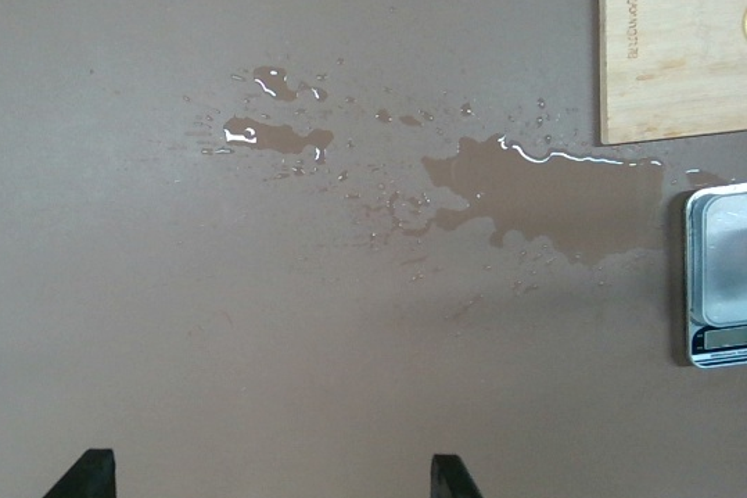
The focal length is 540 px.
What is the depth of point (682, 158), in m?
0.584
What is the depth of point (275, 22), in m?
0.570
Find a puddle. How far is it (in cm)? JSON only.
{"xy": [595, 205], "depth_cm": 59.6}
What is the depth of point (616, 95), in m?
0.564
